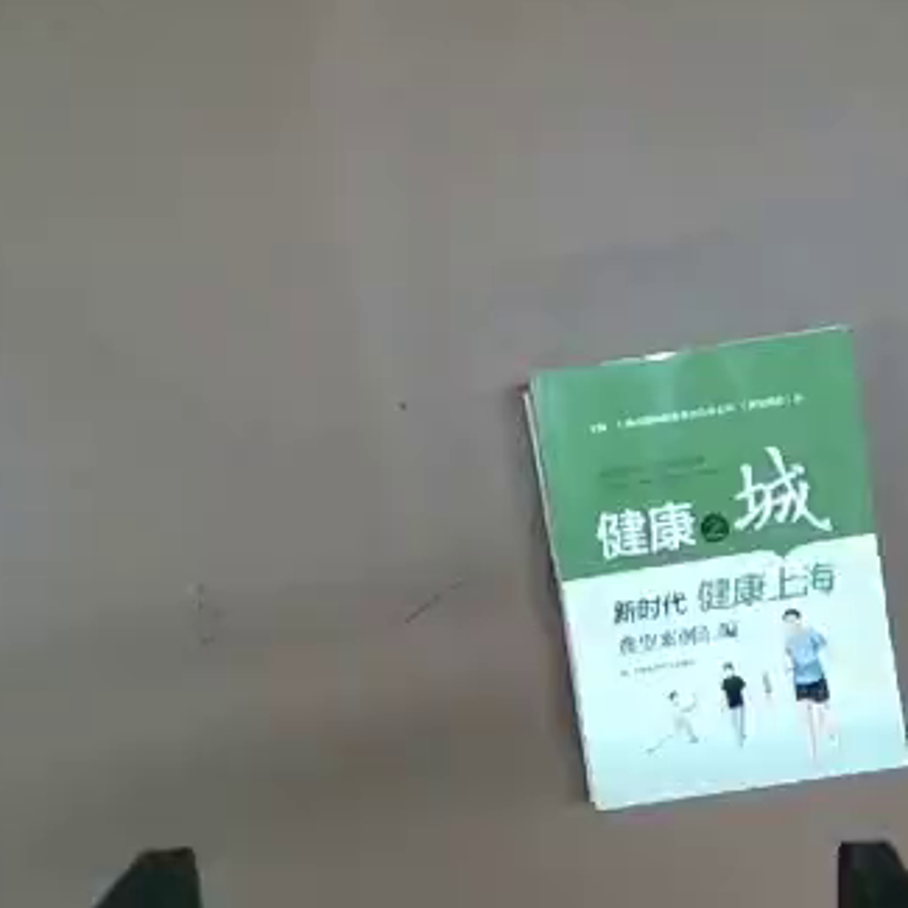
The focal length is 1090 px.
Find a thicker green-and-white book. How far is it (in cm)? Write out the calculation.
Location: (719, 565)
Endpoints: (685, 351), (750, 788)
Apparent size = √((750 - 685)² + (788 - 351)²) = 442 px
Physical size ≈ 23.9 cm
Depth = focal length · physical size / apparent size = 1090 · 23.9 / 442 = 58.9 cm
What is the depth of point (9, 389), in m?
0.614
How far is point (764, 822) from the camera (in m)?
0.629
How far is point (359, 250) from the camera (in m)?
0.617
